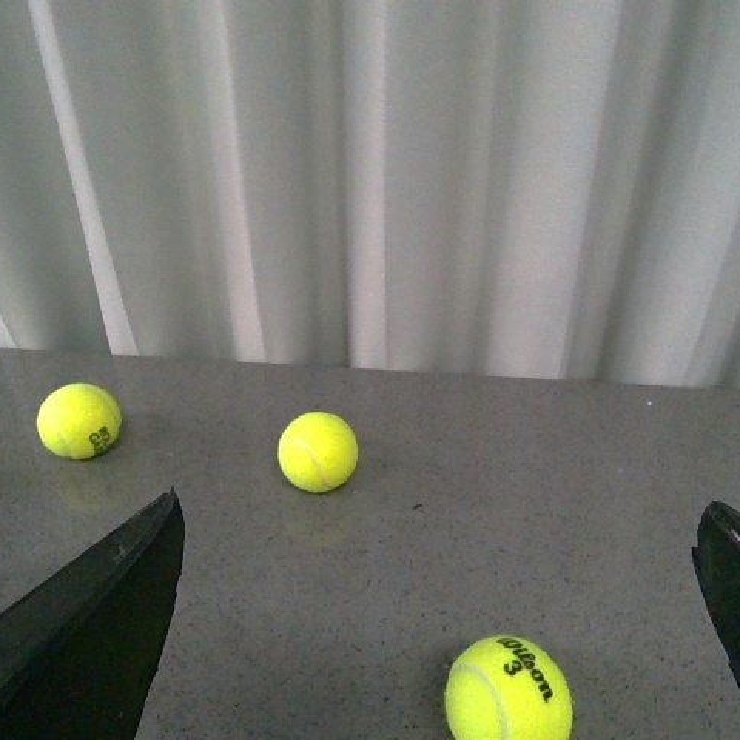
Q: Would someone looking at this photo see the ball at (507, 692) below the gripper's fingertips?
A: yes
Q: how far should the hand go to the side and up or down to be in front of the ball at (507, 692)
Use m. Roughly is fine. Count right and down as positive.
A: 0.05, 0.21
